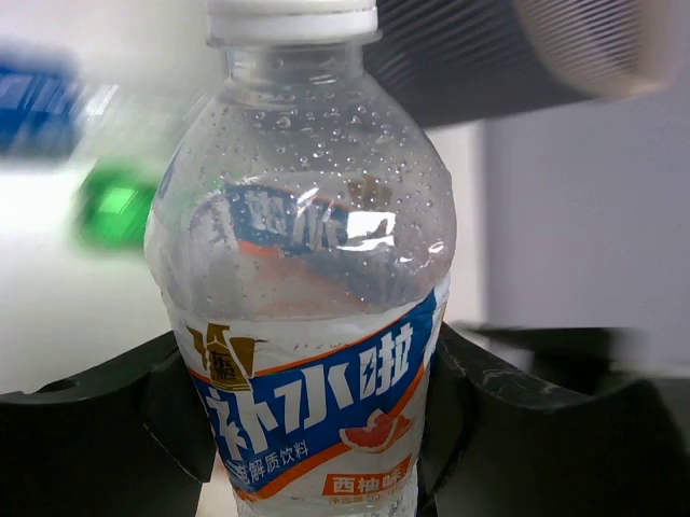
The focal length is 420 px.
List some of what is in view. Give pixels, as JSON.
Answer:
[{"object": "clear plastic bottle", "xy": [314, 281]}]

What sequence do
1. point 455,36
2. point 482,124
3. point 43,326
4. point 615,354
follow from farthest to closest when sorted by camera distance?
point 482,124 > point 43,326 > point 615,354 > point 455,36

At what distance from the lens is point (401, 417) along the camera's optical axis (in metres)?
0.090

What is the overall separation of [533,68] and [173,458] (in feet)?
0.857

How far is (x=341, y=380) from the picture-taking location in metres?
0.080

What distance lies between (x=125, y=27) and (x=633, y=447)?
41.8 cm

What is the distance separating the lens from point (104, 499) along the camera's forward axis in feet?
0.236

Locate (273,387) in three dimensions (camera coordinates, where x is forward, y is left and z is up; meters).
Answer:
(0.080, 0.012, -0.024)

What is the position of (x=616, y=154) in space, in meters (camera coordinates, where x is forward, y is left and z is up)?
(0.605, -0.404, 0.156)

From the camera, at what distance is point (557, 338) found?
295 mm

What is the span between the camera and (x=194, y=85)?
0.378 m

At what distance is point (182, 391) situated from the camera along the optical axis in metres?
0.099

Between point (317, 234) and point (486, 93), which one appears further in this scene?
point (486, 93)

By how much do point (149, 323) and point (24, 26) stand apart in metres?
0.238

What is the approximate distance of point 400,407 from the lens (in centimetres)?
8.9

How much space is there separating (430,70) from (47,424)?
0.282 meters

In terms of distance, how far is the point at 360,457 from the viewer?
8.9 cm

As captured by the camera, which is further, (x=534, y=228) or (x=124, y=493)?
(x=534, y=228)
